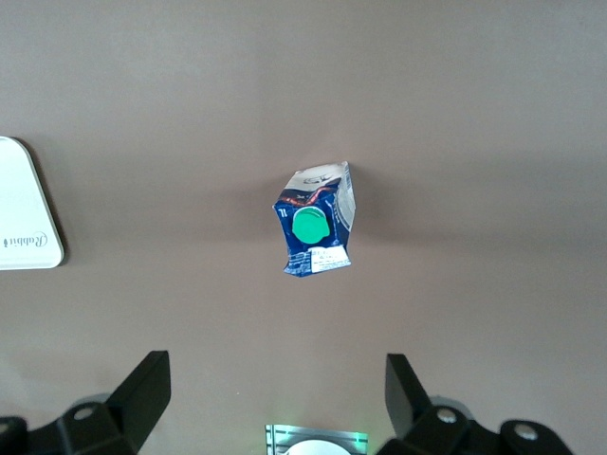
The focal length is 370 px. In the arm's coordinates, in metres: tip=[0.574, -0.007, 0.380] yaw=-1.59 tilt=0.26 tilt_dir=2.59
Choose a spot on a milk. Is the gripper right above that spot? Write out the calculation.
Milk: at (317, 230)
Where the gripper would land: (320, 219)
Gap right in the image ≈ -0.003 m
Gap up in the image ≈ -0.013 m
Image right, in the arm's axes = (cos(yaw), sin(yaw)) = (cos(-1.59), sin(-1.59)) = (-0.019, -1.000)
Image up, in the arm's axes = (-sin(yaw), cos(yaw)) = (1.000, -0.019)
Move = gap right * image right + gap up * image up = -0.003 * (-0.019, -1.000) + (-0.013) * (1.000, -0.019) = (-0.013, 0.003) m
Goal = tip + move = (0.574, -0.007) + (-0.013, 0.003) = (0.561, -0.004) m
Length of the move = sqrt((-0.013)^2 + 0.003^2) = 0.013 m
Lined up (within 0.02 m)? 0.013 < 0.02, so yes
